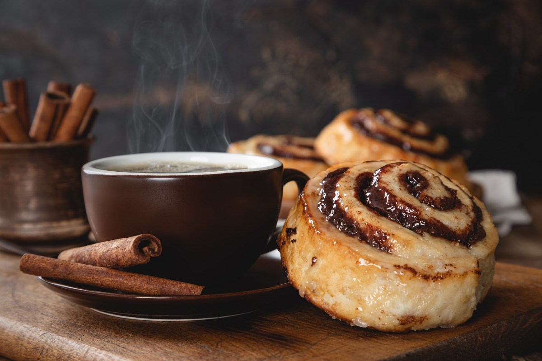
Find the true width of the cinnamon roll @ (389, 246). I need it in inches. 4.0 inches
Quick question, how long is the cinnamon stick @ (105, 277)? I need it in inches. 3.6 inches
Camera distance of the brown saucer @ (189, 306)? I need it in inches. 14.7 inches
